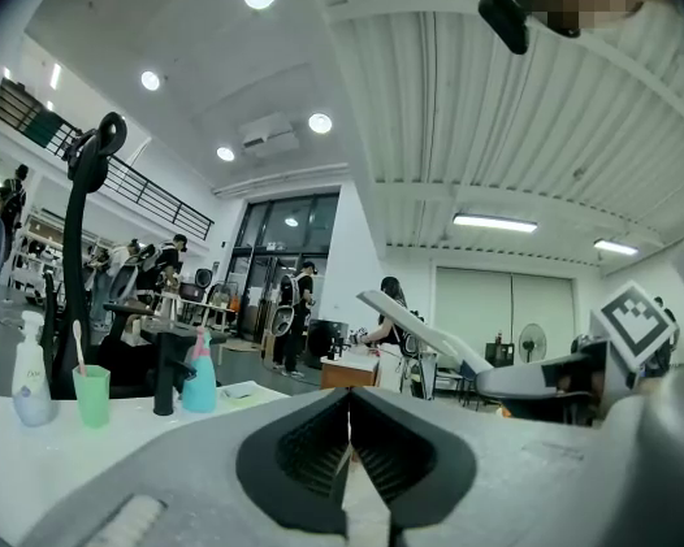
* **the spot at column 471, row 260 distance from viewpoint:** 145 in.
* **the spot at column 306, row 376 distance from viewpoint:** 98 in.
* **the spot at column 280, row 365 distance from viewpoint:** 106 in.
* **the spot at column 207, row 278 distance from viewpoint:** 90 in.
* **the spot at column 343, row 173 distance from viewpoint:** 197 in.
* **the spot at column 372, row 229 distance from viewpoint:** 124 in.
